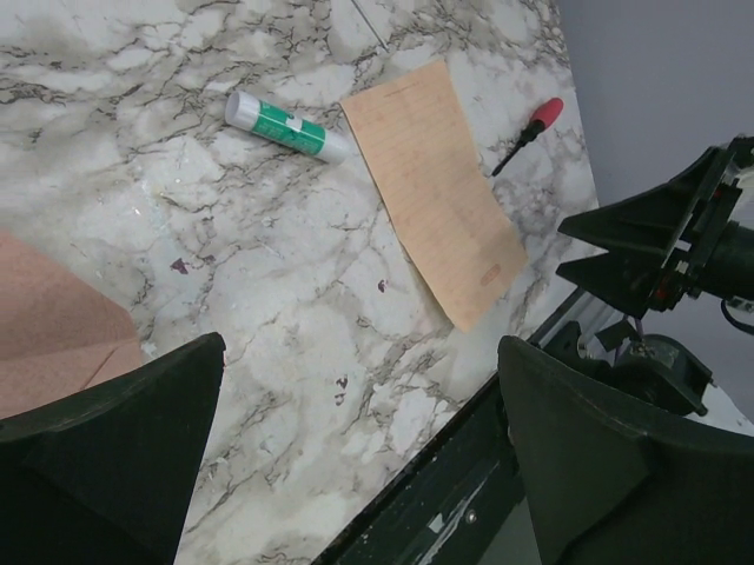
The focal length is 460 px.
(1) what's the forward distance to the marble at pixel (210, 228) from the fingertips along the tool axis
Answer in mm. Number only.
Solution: 114
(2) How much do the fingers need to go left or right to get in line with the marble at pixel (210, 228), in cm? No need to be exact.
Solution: 9 to the left
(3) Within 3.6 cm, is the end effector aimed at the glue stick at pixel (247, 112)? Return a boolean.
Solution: False
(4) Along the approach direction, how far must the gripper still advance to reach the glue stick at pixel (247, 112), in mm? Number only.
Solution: 165
